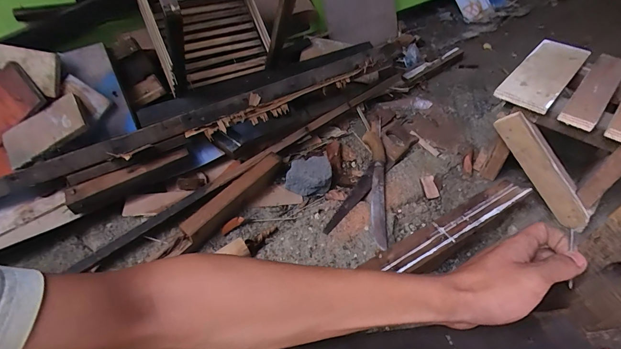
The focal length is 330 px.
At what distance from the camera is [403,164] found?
871 millimetres

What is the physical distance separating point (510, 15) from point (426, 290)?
5.418 ft

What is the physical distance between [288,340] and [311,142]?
70.4 centimetres

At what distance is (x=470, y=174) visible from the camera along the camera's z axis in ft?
2.789

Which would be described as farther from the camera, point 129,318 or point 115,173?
point 115,173

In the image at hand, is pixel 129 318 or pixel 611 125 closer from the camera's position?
pixel 129 318

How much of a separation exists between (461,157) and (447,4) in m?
0.970

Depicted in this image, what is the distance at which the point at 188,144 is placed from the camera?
795 millimetres

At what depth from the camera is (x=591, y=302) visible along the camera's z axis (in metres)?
0.283

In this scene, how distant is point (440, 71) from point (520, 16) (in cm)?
61.0

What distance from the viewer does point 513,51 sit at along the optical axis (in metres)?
1.263

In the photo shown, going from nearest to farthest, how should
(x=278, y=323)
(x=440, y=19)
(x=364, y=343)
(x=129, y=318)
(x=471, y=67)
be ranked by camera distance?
(x=129, y=318)
(x=278, y=323)
(x=364, y=343)
(x=471, y=67)
(x=440, y=19)

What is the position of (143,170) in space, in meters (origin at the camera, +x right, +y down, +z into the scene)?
(-0.389, -0.008, 0.757)

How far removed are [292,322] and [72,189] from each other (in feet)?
2.303

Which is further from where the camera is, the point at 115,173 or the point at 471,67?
the point at 471,67

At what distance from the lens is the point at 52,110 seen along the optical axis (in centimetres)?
72.2

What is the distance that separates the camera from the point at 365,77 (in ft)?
3.409

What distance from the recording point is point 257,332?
25.6 cm

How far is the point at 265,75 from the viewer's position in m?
0.966

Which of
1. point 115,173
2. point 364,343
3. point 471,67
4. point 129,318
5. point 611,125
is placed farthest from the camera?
point 471,67

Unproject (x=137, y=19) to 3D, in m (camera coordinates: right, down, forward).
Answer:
(-0.457, -0.410, 0.859)

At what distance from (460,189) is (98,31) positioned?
3.262ft

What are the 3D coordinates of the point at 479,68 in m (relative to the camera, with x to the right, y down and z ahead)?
(0.618, -0.387, 1.187)
